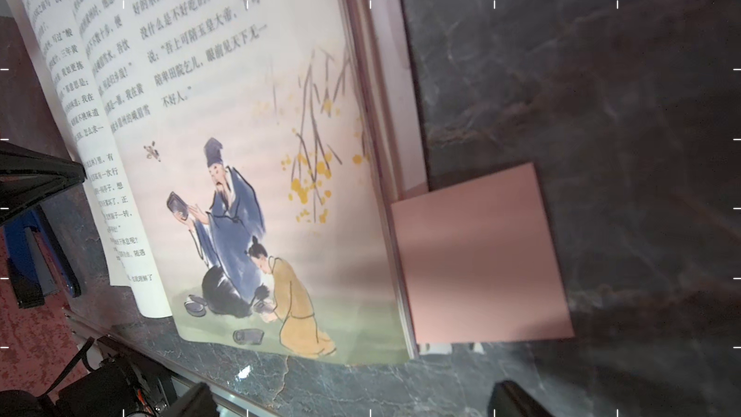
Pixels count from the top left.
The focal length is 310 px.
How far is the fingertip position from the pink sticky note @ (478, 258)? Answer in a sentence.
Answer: I estimate 2.3 inches.
